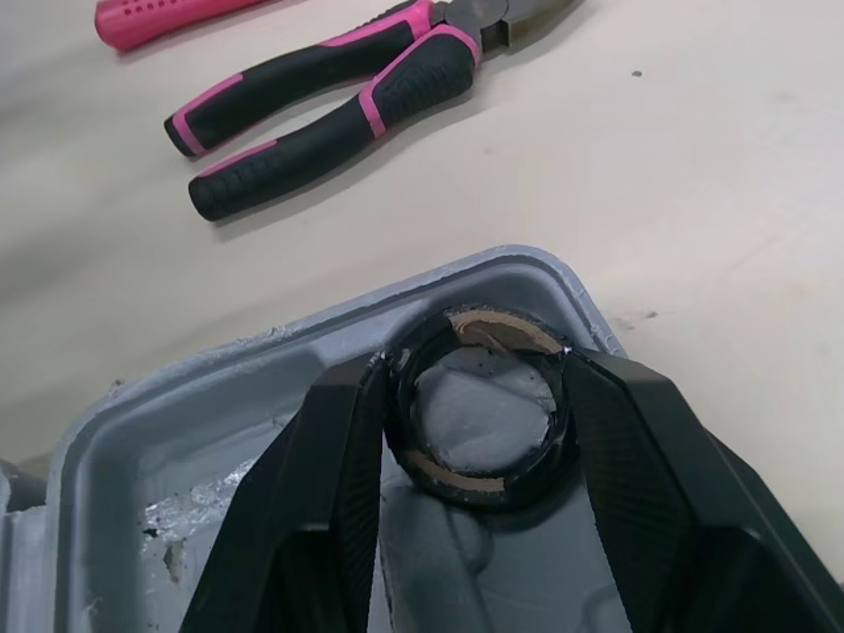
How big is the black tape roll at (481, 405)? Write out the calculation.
Real size ~ 4.3 cm
Opposite edges: (481, 305), (481, 509)
Size in the image = 509 - 305 = 204 px
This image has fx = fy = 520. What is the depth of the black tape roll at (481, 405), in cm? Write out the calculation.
Distance = focal length * real size / size in the image = 520 * 4.3 / 204 = 11.0 cm
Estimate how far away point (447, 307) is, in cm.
11.9
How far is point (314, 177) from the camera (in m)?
0.17
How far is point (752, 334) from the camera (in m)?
0.12
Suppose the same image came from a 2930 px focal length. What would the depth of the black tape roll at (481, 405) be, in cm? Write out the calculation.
Distance = focal length * real size / size in the image = 2930 * 4.3 / 204 = 61.8 cm
